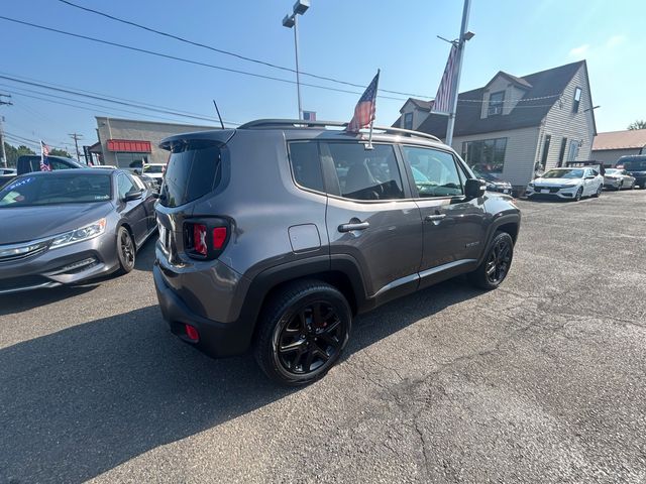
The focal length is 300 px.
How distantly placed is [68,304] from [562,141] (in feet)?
82.2

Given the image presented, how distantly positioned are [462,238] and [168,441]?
3162mm

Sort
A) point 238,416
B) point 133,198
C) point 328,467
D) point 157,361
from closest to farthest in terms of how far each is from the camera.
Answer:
point 328,467 < point 238,416 < point 157,361 < point 133,198

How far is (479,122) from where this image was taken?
20.0m

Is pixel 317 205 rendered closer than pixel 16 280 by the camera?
Yes

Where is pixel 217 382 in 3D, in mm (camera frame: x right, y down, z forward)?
(-823, 1098, 2346)

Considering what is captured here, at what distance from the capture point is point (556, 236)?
696 centimetres

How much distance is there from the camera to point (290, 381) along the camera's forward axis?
223cm

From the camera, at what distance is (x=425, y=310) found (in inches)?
136

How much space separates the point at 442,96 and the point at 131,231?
1036cm

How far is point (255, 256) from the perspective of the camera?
1.92 meters

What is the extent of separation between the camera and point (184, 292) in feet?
6.69

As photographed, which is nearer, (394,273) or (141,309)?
(394,273)

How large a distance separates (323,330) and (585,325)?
2.85 m

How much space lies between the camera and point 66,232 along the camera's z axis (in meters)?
3.51

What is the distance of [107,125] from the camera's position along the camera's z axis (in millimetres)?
29188

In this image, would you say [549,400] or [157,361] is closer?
[549,400]

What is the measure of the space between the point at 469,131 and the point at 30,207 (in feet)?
72.1

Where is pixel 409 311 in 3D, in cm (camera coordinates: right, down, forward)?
(99, 79, 343)

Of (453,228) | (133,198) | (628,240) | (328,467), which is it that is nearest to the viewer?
(328,467)

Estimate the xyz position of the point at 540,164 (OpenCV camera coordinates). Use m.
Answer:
(13.01, -4.62, 17.98)

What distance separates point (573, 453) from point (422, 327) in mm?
1472

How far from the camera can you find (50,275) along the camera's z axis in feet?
10.9
